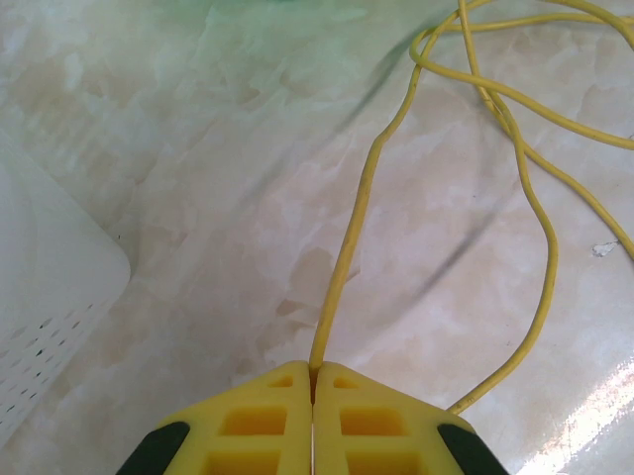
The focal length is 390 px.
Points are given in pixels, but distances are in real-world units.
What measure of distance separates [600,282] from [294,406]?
157 millimetres

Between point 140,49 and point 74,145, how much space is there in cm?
7.0

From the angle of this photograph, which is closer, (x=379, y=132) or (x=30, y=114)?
(x=379, y=132)

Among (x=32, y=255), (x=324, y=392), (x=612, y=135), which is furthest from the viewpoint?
(x=612, y=135)

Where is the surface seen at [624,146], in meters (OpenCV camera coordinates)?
(0.136, -0.041, 0.167)

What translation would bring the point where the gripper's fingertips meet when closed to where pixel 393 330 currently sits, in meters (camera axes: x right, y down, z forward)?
(0.038, 0.007, 0.086)

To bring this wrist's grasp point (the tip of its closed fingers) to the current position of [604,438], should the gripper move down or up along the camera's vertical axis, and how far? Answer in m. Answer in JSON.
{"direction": "down", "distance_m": 0.046}

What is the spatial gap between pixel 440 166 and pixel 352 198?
44 millimetres

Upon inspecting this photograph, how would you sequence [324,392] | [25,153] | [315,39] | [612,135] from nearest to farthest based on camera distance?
1. [324,392]
2. [612,135]
3. [315,39]
4. [25,153]

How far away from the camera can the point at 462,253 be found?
17.7 centimetres

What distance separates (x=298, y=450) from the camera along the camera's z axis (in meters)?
0.06

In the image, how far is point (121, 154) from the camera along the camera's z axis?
8.89 inches

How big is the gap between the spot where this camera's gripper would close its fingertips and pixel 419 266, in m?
0.10

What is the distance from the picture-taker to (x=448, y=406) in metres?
0.17

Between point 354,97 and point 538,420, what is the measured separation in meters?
0.17

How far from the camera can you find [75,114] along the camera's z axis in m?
0.24

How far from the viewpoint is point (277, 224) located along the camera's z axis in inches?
7.83

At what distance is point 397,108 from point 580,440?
16.6cm

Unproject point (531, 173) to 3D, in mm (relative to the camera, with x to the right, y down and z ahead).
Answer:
(100, -30, 174)

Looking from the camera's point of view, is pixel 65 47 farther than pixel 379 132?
Yes

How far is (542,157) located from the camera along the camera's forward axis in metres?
0.17

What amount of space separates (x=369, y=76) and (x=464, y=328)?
5.13 inches

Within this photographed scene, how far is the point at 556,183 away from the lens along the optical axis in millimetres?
171

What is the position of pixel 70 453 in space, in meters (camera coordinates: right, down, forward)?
(-0.131, 0.117, 0.211)

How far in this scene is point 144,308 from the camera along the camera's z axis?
21.1cm

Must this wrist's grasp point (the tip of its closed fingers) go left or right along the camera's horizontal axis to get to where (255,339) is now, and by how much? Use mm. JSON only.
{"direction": "left", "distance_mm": 28}
